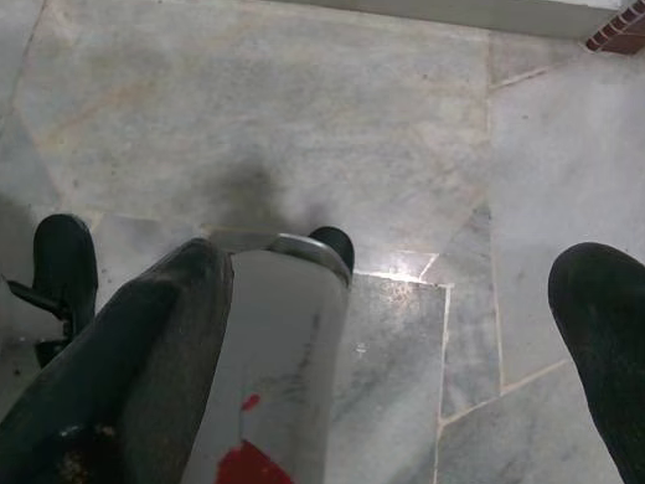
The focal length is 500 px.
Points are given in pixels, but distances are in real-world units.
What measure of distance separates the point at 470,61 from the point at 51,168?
53.6 centimetres

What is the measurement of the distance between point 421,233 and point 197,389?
556mm

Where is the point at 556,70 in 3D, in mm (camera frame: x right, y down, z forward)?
(293, -215, 613)

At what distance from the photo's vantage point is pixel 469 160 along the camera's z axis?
61.8 cm

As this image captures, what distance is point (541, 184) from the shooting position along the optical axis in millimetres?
616

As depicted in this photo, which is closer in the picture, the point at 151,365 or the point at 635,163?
the point at 151,365

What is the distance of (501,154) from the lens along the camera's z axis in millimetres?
617

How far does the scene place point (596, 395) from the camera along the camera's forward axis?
0.084 meters

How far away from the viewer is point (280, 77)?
625 millimetres

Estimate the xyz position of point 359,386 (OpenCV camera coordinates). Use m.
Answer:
(0.045, 0.180, 0.624)

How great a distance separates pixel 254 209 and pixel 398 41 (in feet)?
0.900

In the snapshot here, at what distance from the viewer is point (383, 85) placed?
0.621 meters

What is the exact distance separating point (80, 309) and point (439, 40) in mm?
551

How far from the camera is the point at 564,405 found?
60.9cm

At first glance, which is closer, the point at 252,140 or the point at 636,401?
the point at 636,401

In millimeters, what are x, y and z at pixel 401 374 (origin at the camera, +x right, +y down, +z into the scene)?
(98, 164, 622)

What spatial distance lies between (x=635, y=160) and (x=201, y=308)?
684 mm

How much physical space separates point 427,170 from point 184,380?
22.65 inches

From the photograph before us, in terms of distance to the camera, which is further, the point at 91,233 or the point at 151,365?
the point at 91,233

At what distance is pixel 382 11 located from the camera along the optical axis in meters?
0.609

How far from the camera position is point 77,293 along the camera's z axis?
24.54 inches
